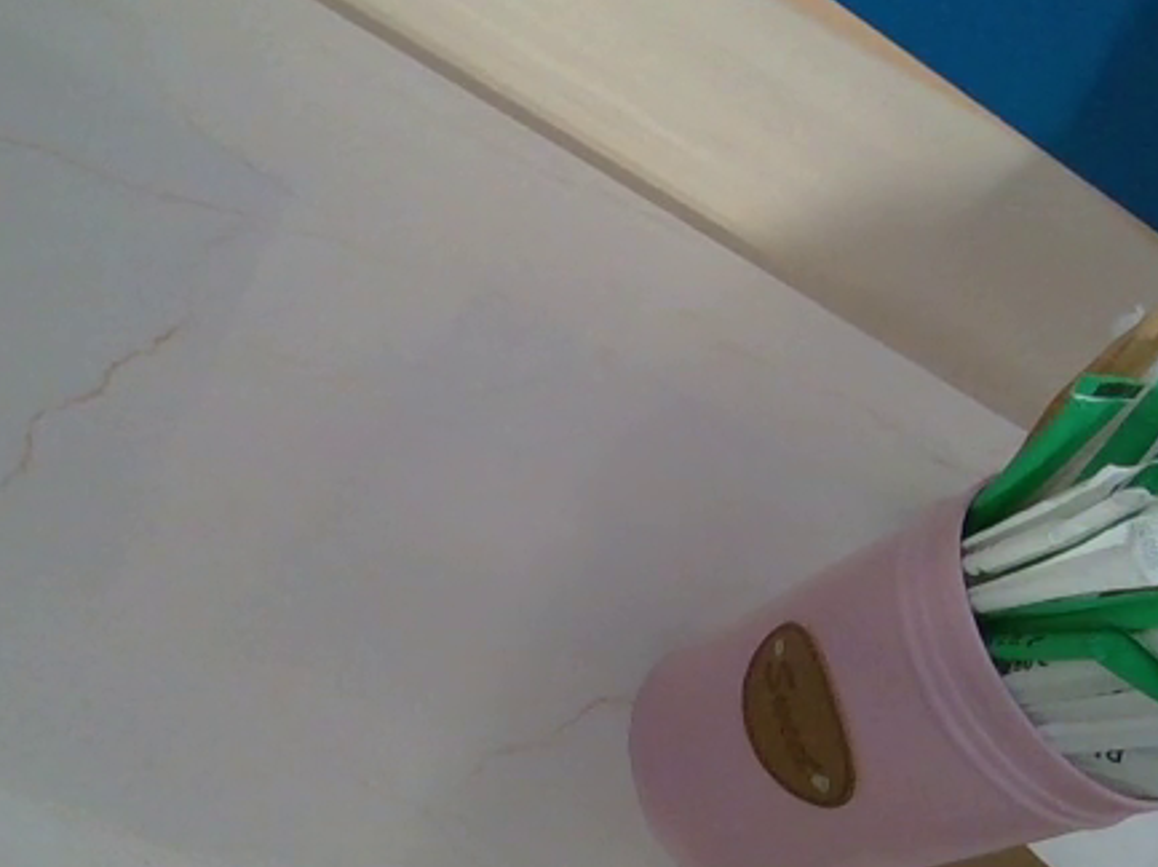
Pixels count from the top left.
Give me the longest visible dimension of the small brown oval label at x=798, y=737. about 5.3 centimeters
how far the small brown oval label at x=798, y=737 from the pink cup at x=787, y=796 about 2.1 centimeters
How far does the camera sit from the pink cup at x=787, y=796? about 33.1 centimeters
